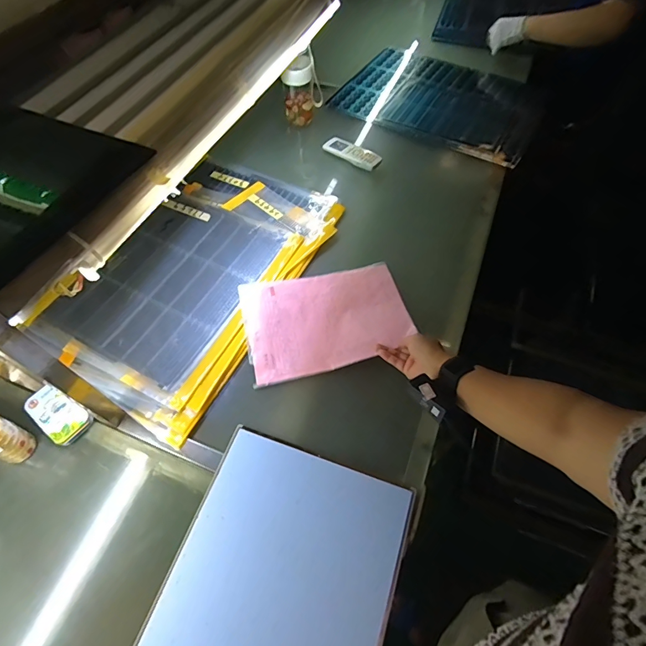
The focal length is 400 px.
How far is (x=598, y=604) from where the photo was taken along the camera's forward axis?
0.219 m

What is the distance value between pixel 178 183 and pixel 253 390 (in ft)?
1.155

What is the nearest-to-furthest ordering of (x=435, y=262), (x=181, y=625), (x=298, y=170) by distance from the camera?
1. (x=181, y=625)
2. (x=435, y=262)
3. (x=298, y=170)

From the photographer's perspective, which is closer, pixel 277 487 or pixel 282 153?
pixel 277 487

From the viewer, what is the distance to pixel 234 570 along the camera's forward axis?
0.563 meters

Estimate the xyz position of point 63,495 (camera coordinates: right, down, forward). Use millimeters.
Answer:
(-408, 271, 634)

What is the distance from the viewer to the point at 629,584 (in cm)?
21.4

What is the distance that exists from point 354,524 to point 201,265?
0.563 metres

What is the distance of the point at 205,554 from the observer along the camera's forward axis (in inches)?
22.34

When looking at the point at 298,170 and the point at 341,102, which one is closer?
the point at 341,102

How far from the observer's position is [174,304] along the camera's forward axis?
787 mm

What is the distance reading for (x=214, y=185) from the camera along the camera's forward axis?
97.4 cm

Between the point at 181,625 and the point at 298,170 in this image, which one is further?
the point at 298,170

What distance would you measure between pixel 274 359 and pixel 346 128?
28.68 inches

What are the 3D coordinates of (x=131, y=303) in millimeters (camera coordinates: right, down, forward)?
(-378, -38, 795)

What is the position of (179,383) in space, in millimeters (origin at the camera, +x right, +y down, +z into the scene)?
(-246, 103, 694)

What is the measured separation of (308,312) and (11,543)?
59.6 centimetres

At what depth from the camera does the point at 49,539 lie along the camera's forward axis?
59.9 cm

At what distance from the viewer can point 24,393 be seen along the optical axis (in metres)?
0.713

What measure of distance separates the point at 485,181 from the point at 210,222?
66.7cm

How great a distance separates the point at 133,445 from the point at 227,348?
0.217 metres

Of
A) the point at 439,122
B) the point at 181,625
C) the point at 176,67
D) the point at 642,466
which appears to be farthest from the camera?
the point at 439,122

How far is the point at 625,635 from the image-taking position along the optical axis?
0.205 metres
